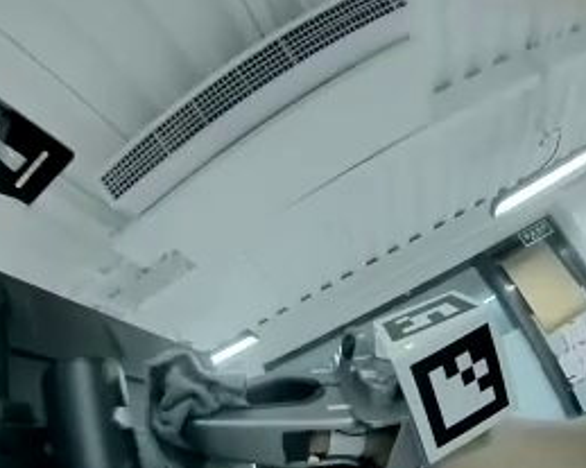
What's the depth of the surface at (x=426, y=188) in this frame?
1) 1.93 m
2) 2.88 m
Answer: 2) 2.88 m
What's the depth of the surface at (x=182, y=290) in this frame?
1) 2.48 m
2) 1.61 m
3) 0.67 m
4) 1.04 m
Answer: 1) 2.48 m
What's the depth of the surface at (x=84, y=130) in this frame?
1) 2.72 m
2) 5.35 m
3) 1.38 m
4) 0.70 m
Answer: 3) 1.38 m
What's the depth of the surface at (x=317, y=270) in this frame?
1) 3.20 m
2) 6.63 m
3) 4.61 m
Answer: 1) 3.20 m
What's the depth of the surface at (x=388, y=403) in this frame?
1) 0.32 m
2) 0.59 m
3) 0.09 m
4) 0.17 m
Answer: 4) 0.17 m
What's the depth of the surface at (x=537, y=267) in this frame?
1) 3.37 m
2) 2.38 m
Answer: 1) 3.37 m
